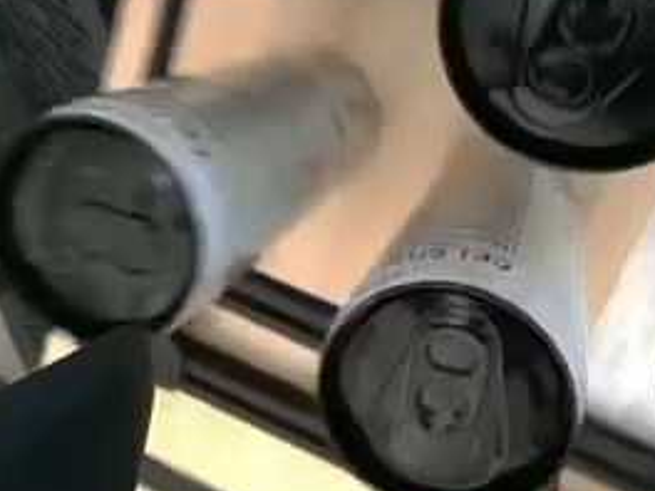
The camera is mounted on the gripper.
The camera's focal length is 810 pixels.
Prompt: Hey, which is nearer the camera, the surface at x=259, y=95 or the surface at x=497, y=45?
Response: surface at x=497, y=45

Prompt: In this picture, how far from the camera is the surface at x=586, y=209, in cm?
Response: 28.6

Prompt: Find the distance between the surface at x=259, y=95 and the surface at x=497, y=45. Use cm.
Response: 8.9

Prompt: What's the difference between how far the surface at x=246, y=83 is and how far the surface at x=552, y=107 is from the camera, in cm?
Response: 7.6

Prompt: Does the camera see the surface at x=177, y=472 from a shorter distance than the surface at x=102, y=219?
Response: no

